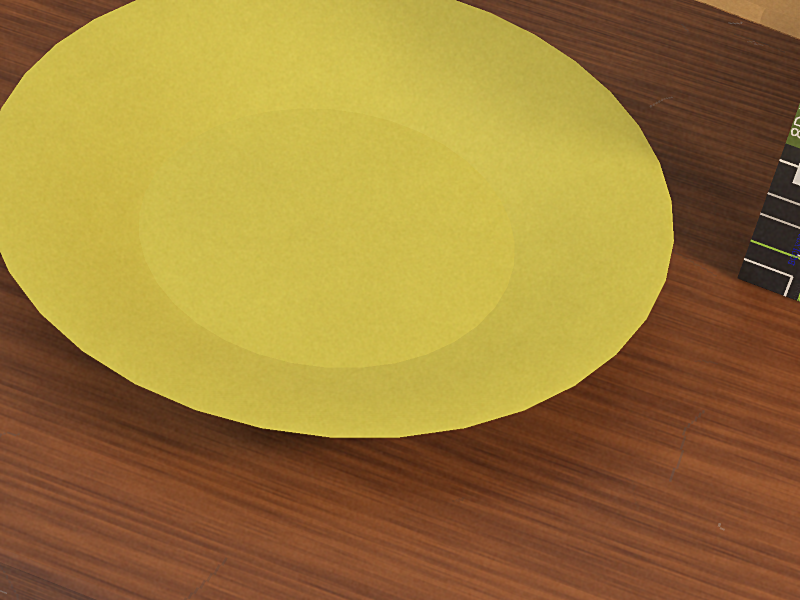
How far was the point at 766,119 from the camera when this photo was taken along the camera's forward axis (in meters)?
0.508

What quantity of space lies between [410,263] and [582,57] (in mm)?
112

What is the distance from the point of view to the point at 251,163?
46.1cm

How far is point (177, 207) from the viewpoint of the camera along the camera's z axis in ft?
1.463

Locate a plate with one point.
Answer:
[331,210]

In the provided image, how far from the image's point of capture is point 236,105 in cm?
47.5

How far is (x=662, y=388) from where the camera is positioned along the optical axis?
0.427m

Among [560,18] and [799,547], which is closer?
[799,547]

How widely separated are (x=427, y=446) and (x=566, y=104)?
116 mm

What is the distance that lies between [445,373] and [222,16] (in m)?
0.134

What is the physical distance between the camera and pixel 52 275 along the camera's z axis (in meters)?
0.403

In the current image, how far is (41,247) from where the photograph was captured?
410mm

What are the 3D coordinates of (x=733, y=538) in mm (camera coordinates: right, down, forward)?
(76, 54, 396)

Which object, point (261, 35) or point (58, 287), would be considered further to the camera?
point (261, 35)

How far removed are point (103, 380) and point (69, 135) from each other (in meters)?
0.072

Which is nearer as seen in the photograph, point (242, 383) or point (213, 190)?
point (242, 383)

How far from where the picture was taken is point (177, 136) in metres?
0.463

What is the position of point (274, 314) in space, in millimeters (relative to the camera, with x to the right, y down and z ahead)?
(-30, 4, 423)
